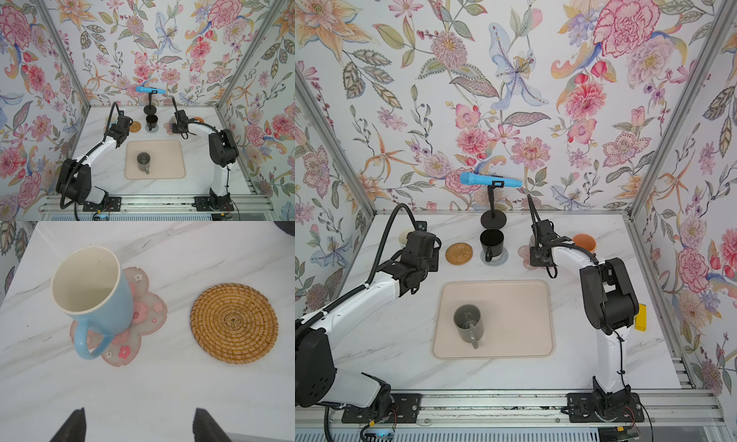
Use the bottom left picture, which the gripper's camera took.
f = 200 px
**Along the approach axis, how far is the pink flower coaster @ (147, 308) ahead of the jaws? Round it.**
approximately 21 centimetres

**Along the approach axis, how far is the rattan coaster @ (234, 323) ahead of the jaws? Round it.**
approximately 16 centimetres

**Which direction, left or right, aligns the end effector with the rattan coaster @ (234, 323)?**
right

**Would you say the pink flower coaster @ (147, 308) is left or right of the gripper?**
right

